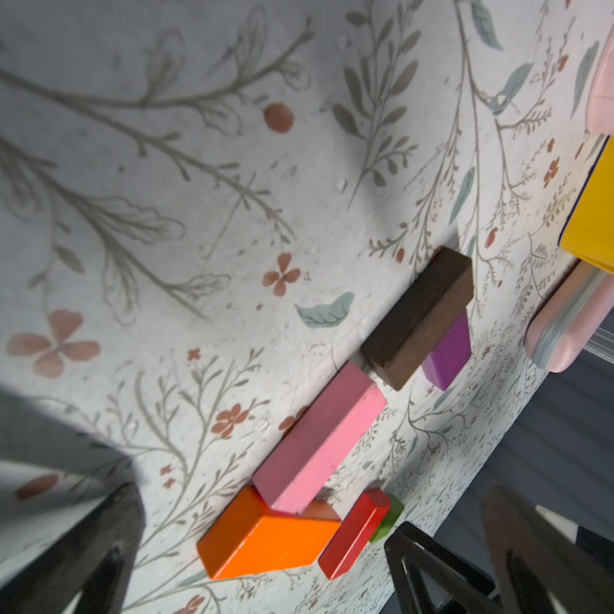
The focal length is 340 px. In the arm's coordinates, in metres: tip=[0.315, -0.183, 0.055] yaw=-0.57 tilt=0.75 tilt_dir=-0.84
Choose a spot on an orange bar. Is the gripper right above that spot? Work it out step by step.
Orange bar: pixel (257, 540)
Spot straight below the gripper: (242, 413)
Offset right in the image ≈ -0.011 m, ignoring height (the point only appears right of the landing spot because of the viewpoint)
Offset up in the image ≈ -0.051 m
Image right, in the arm's axes = (cos(yaw), sin(yaw)) = (cos(-0.57), sin(-0.57)) = (0.842, -0.540)
Image up, in the arm's axes = (-sin(yaw), cos(yaw)) = (0.540, 0.842)
Move = offset right · image right + offset up · image up = -0.011 · (0.842, -0.540) + (-0.051) · (0.540, 0.842) = (-0.037, -0.037) m
New position = tip + move = (0.315, -0.183) + (-0.037, -0.037) = (0.278, -0.220) m
Distance to move = √((-0.037)² + (-0.037)²) = 0.052 m
Lined up (within 0.02 m)? 0.052 ≥ 0.02, so no
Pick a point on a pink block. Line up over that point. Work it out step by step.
Pink block: pixel (291, 476)
Spot straight below the gripper: (242, 413)
Offset right in the image ≈ 0.008 m
Offset up in the image ≈ -0.031 m
Image right, in the arm's axes = (cos(yaw), sin(yaw)) = (cos(-0.57), sin(-0.57)) = (0.842, -0.540)
Image up, in the arm's axes = (-sin(yaw), cos(yaw)) = (0.540, 0.842)
Move = offset right · image right + offset up · image up = 0.008 · (0.842, -0.540) + (-0.031) · (0.540, 0.842) = (-0.010, -0.030) m
New position = tip + move = (0.315, -0.183) + (-0.010, -0.030) = (0.305, -0.213) m
Distance to move = √((-0.010)² + (-0.030)²) = 0.032 m
Lined up to begin with (within 0.02 m)? 0.032 ≥ 0.02, so no
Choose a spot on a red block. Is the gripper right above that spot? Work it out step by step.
Red block: pixel (338, 557)
Spot straight below the gripper: (242, 413)
Offset right in the image ≈ 0.043 m
Offset up in the image ≈ -0.179 m
Image right, in the arm's axes = (cos(yaw), sin(yaw)) = (cos(-0.57), sin(-0.57)) = (0.842, -0.540)
Image up, in the arm's axes = (-sin(yaw), cos(yaw)) = (0.540, 0.842)
Move = offset right · image right + offset up · image up = 0.043 · (0.842, -0.540) + (-0.179) · (0.540, 0.842) = (-0.060, -0.174) m
New position = tip + move = (0.315, -0.183) + (-0.060, -0.174) = (0.255, -0.357) m
Distance to move = √((-0.060)² + (-0.174)²) = 0.184 m
Lined up (within 0.02 m)? 0.184 ≥ 0.02, so no
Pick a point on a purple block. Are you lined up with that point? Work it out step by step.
Purple block: pixel (447, 359)
Spot straight below the gripper: (242, 413)
Offset right in the image ≈ 0.112 m
Offset up in the image ≈ -0.038 m, ignoring height (the point only appears above the landing spot because of the viewpoint)
Image right, in the arm's axes = (cos(yaw), sin(yaw)) = (cos(-0.57), sin(-0.57)) = (0.842, -0.540)
Image up, in the arm's axes = (-sin(yaw), cos(yaw)) = (0.540, 0.842)
Move = offset right · image right + offset up · image up = 0.112 · (0.842, -0.540) + (-0.038) · (0.540, 0.842) = (0.074, -0.092) m
New position = tip + move = (0.315, -0.183) + (0.074, -0.092) = (0.389, -0.275) m
Distance to move = √(0.074² + (-0.092)²) = 0.118 m
Lined up (within 0.02 m)? 0.118 ≥ 0.02, so no
